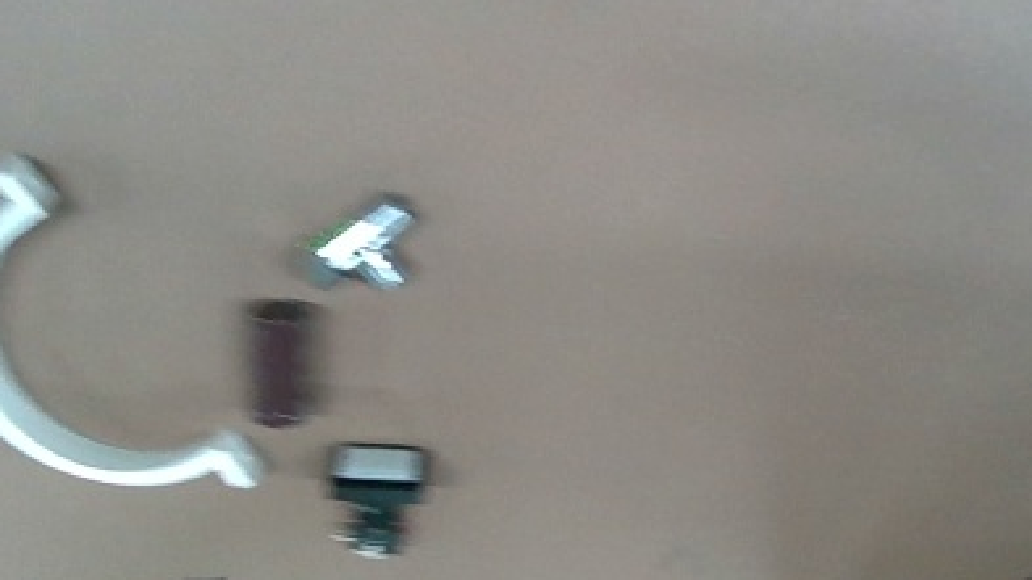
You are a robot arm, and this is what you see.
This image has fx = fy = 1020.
**Question:** Find the brown cylinder and give the pixel.
**Answer:** <284, 363>

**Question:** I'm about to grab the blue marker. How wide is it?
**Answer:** The camera can't see the blue marker from here.

